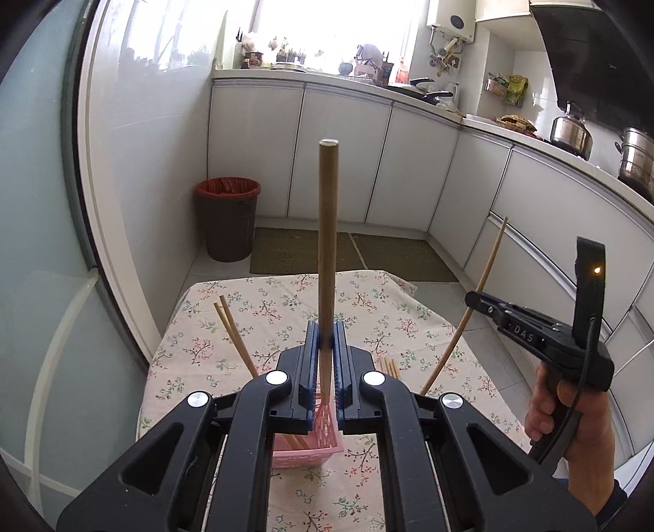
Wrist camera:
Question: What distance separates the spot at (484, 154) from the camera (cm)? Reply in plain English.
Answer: Around 89.3 cm.

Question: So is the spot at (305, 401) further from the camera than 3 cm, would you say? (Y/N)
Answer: Y

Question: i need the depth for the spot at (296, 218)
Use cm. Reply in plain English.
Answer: 123.6 cm, roughly.

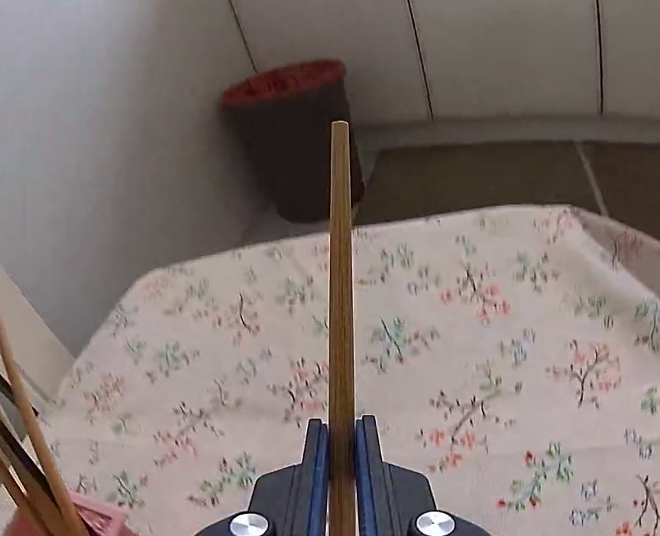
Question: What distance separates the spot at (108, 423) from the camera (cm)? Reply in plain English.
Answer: Around 36.2 cm.

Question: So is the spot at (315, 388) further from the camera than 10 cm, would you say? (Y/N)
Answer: Y

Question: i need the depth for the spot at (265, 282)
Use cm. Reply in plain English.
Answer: 43.5 cm, roughly.

